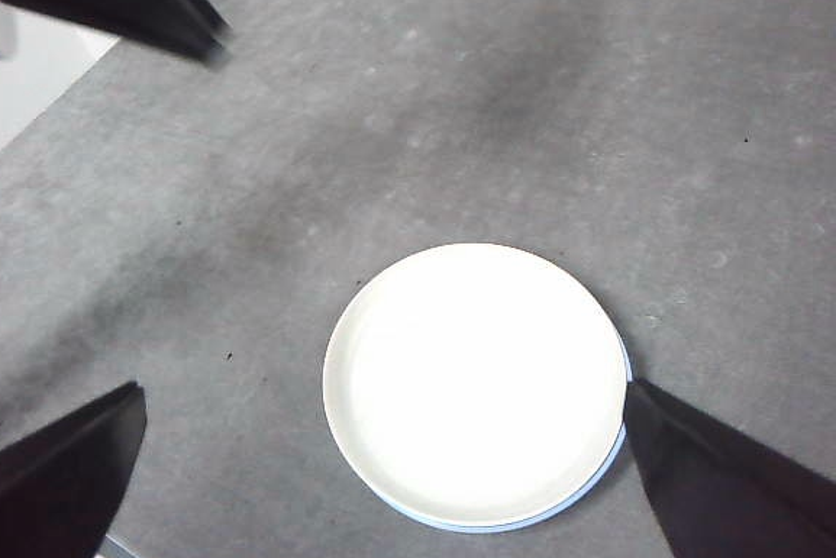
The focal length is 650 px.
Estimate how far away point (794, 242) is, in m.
0.47
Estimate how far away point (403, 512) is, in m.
0.41
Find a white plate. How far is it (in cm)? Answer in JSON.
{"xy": [477, 370], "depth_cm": 46.8}
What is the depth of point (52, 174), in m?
0.75
